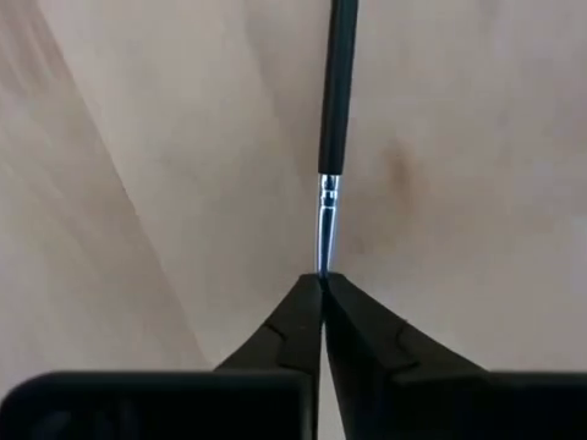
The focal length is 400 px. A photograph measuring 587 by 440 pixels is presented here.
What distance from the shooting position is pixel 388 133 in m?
0.113

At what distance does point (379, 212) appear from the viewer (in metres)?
0.118

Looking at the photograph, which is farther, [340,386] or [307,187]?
[307,187]

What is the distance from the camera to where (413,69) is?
11.1cm

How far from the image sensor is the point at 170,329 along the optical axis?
0.401 ft

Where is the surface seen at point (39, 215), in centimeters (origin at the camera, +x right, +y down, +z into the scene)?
(-7.5, -0.1, 11.4)

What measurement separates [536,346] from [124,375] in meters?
0.133

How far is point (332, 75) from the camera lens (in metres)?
0.107

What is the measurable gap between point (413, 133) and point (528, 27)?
0.041 m

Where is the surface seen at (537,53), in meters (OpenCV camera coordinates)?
(0.067, -0.046, 0.111)

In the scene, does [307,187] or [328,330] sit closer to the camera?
[328,330]

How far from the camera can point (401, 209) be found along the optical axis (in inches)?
4.63

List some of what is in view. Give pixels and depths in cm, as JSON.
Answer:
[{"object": "dark-handled brush", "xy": [338, 84], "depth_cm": 10.7}]

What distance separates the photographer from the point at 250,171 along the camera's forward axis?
114 millimetres

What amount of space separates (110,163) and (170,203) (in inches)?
0.80

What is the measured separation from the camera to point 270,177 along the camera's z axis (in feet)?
0.376
